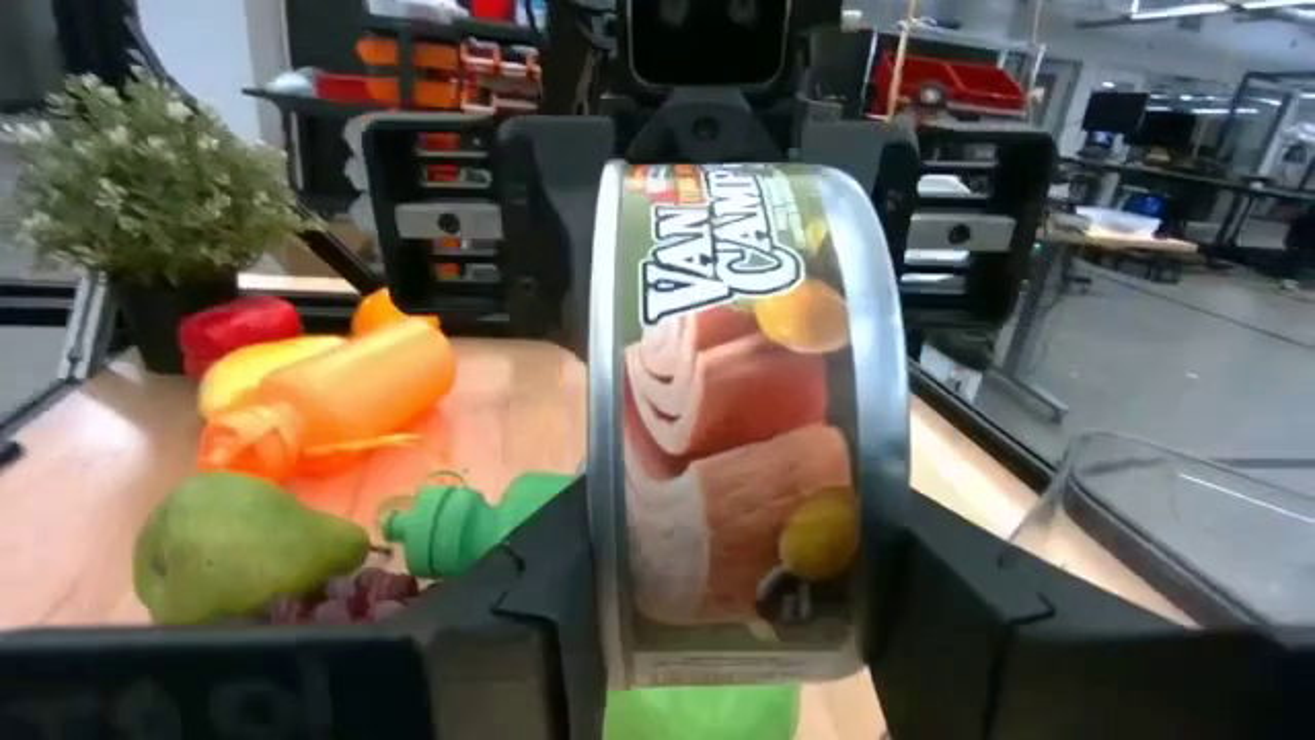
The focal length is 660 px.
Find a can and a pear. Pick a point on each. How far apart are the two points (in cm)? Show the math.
Can: pixel (746, 442), depth ≈ 7.9 cm
Pear: pixel (239, 545), depth ≈ 27.9 cm
Gap in the image plane ≈ 20.1 cm
Depth gap = 27.9 − 7.9 = 20.0 cm
Straight-line distance = √(gap in the image plane² + depth gap²) = √(20.1² + 20.0²) = 28.4 cm
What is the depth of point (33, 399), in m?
0.477
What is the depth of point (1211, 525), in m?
0.412
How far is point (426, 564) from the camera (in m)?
0.321
